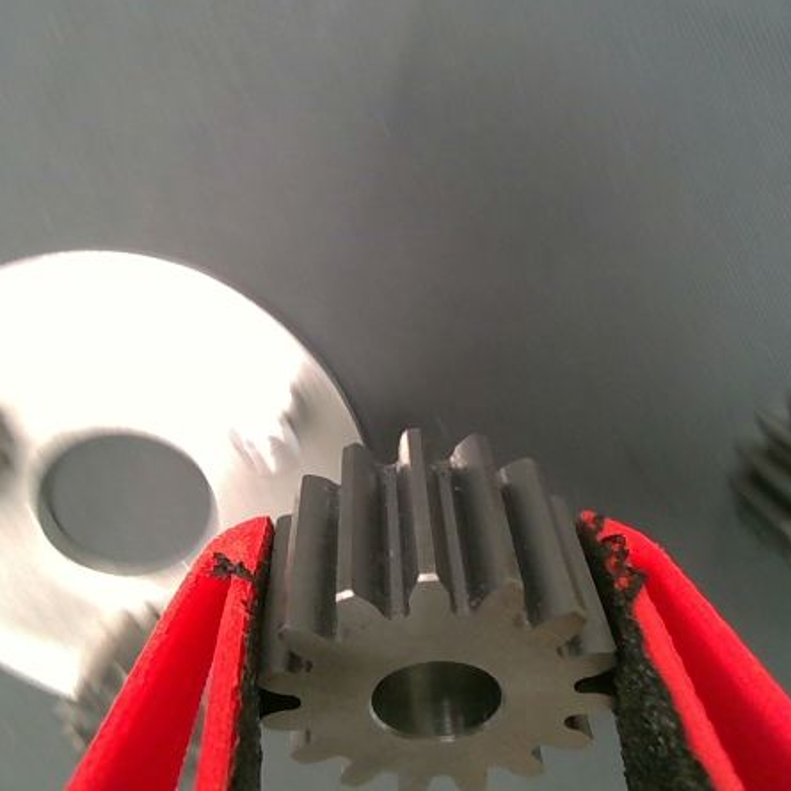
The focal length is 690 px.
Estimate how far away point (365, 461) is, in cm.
9.1
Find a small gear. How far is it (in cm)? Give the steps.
Pixel: (436, 644)
Edges: (267, 599), (607, 625)
Span in pixels = sqrt((607 - 267)^2 + (625 - 599)^2) = 341 px
Physical span ≈ 4.0 cm
Depth = focal length * physical span / span in pixels = 690 * 4.0 / 341 = 8.1 cm
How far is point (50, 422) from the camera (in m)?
0.185
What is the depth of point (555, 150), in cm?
17.5
